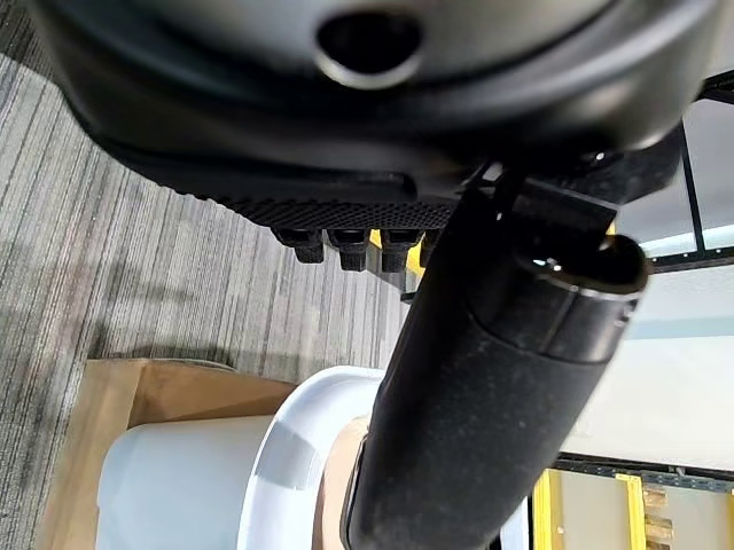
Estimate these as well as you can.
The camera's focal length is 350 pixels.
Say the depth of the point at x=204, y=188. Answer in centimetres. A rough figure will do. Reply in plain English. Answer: The depth is 6 centimeters.
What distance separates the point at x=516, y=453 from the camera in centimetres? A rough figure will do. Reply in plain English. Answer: Roughly 7 centimeters.
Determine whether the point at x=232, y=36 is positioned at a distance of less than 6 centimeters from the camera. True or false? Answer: True.
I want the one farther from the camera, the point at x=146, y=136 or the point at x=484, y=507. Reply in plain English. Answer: The farther one is the point at x=484, y=507.
